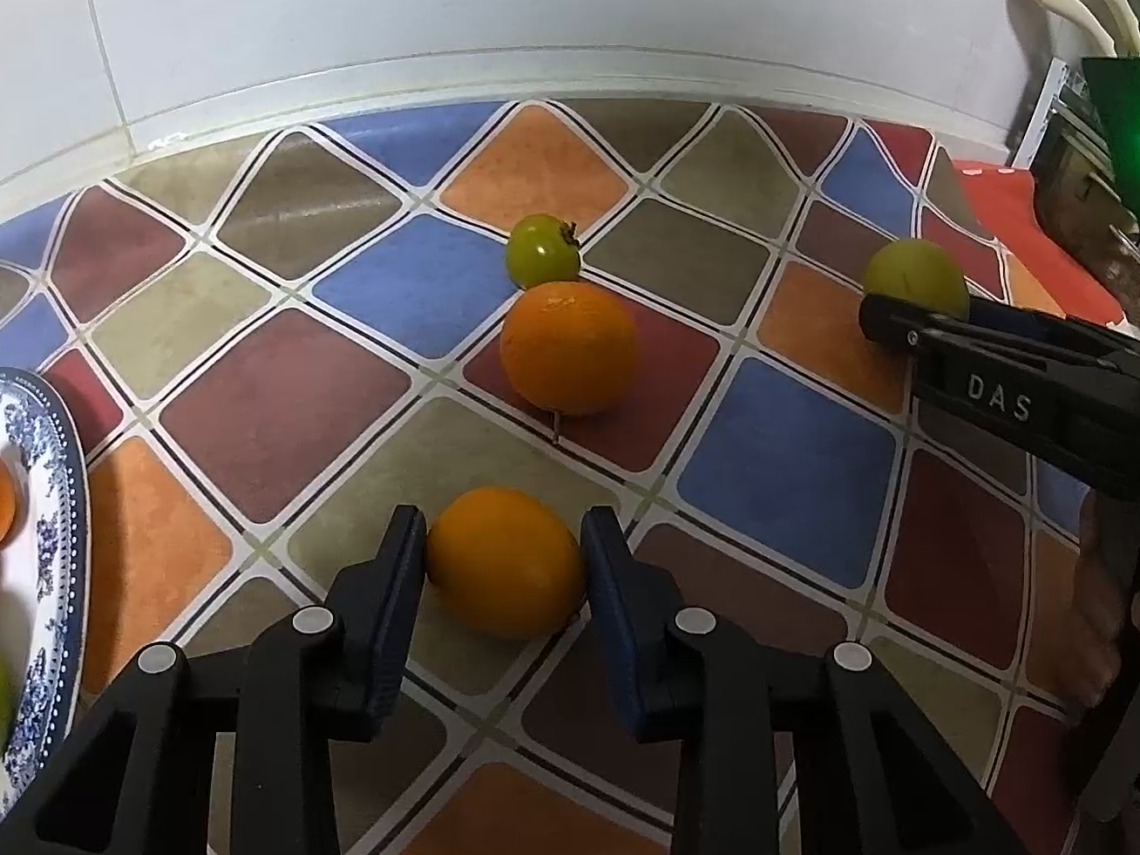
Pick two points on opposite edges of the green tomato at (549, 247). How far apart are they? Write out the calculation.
Physical size ≈ 2.5 cm
Edge pixels: (505, 256), (577, 242)
Size in the image = sqrt((577 - 505)^2 + (256 - 242)^2) = 73 px
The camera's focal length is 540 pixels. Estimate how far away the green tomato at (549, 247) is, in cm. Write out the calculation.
Distance = focal length * physical size / size in the image = 540 * 2.5 / 73 = 18.5 cm
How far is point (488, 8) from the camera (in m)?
0.203
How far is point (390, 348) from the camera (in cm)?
17.5
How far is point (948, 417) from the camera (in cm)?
15.7
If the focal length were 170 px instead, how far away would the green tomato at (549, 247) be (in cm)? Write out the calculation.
Distance = focal length * physical size / size in the image = 170 * 2.5 / 73 = 5.8 cm
